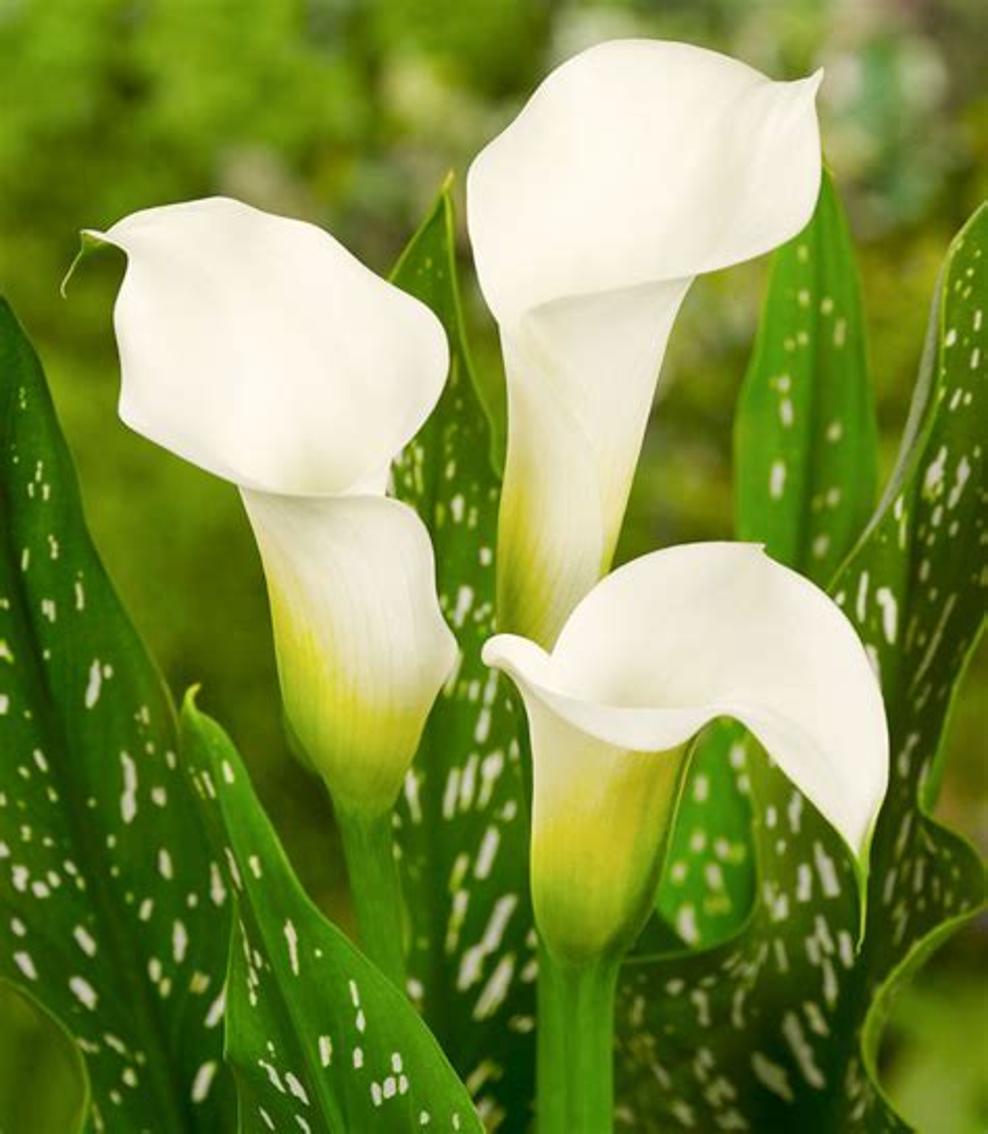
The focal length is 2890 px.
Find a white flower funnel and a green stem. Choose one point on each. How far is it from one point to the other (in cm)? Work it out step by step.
White flower funnel: at (301, 457), depth ≈ 55.4 cm
Green stem: at (376, 889), depth ≈ 53.8 cm
Difference across the image ≈ 8.2 cm
Depth difference = 55.4 - 53.8 = 1.6 cm
Straight-line distance = √(difference across the image² + depth difference²) = √(8.2² + 1.6²) = 8.4 cm
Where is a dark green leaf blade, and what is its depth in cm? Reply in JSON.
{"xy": [470, 738], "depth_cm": 63.3}
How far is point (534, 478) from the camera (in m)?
0.52
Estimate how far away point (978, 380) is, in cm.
56.6
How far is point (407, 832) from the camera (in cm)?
63.5
